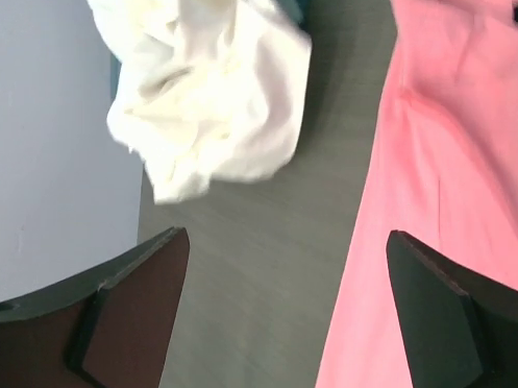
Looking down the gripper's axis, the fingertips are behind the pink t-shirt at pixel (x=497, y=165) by 10.7 centimetres.
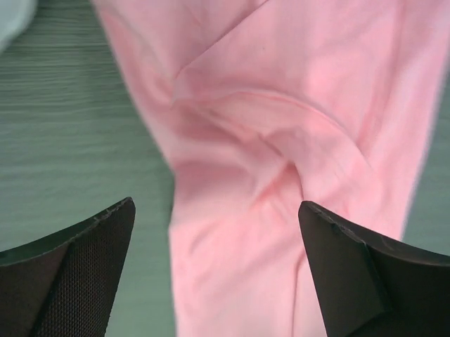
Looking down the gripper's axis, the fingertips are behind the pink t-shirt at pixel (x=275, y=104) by 8.9 centimetres.
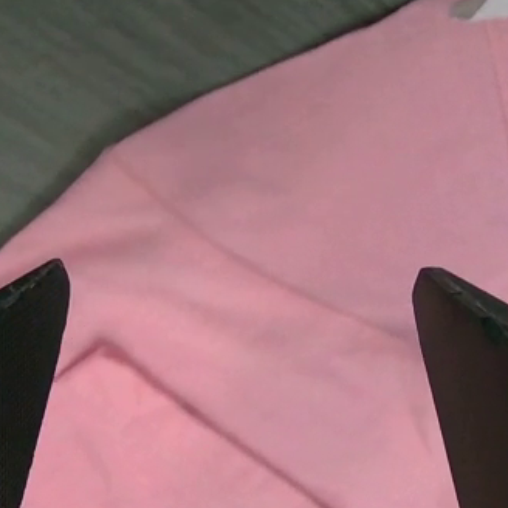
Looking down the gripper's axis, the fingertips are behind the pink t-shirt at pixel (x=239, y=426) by 1.8 centimetres.
